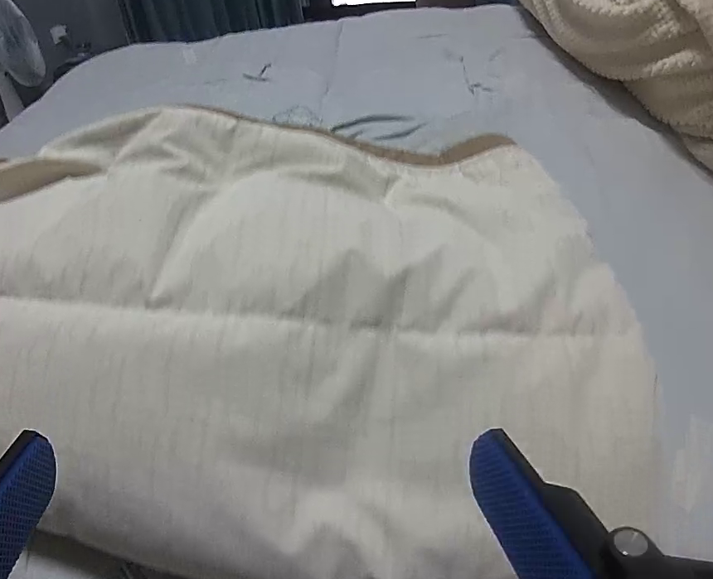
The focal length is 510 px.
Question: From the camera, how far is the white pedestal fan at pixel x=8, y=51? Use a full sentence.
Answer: In camera coordinates, the white pedestal fan at pixel x=8, y=51 has a depth of 137.9 centimetres.

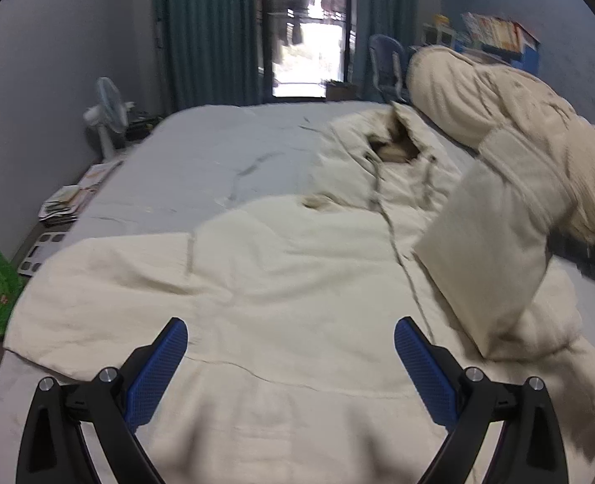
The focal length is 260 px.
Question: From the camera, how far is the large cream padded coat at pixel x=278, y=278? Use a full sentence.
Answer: In camera coordinates, the large cream padded coat at pixel x=278, y=278 has a depth of 26.0 centimetres.

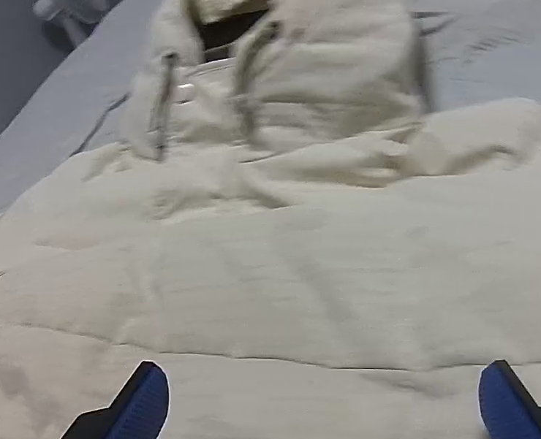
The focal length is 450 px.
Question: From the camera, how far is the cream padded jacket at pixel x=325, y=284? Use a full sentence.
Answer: In camera coordinates, the cream padded jacket at pixel x=325, y=284 has a depth of 19.4 centimetres.

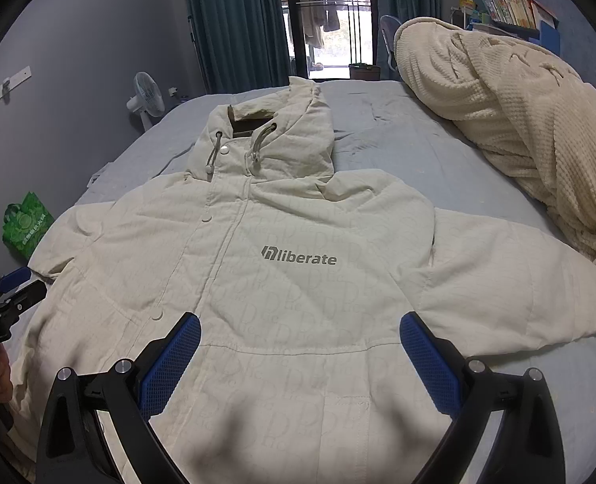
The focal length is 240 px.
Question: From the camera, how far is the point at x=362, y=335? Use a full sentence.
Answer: In camera coordinates, the point at x=362, y=335 has a depth of 19.7 centimetres.

